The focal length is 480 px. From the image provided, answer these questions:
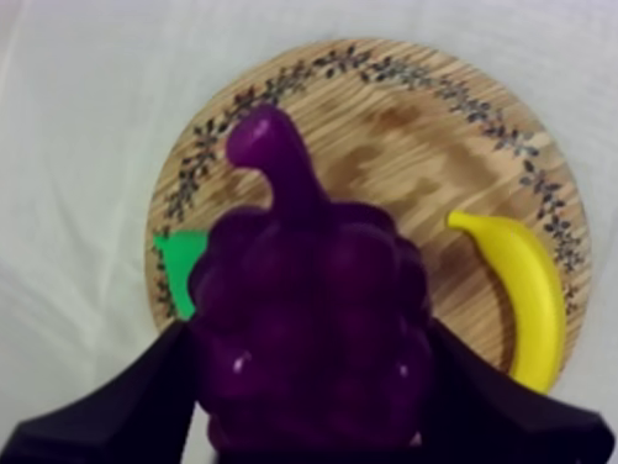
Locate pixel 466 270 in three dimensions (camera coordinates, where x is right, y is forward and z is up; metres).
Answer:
(0.109, 0.316, -0.027)

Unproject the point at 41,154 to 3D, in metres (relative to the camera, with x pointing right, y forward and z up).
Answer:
(-0.247, 0.388, 0.072)

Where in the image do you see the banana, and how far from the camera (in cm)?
(528, 290), 26.8 cm

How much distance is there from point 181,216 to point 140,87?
4.55 inches

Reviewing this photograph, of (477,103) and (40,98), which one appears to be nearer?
(477,103)

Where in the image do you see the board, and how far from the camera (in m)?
[407,137], 0.316 m

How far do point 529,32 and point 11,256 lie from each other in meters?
0.493

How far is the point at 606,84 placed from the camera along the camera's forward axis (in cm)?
28.0

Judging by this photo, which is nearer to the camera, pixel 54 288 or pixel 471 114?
pixel 471 114

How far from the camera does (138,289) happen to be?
0.375 meters

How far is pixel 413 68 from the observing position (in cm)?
30.3

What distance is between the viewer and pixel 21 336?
412 mm

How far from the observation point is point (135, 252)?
0.373 m

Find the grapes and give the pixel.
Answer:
(302, 322)

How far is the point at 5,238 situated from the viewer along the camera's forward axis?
40.6 cm

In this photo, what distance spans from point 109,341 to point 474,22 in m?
0.391

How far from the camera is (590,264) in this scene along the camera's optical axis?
0.285 metres

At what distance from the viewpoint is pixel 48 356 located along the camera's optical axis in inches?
15.96

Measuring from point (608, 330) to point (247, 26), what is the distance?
0.352 m

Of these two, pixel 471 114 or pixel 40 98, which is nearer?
pixel 471 114
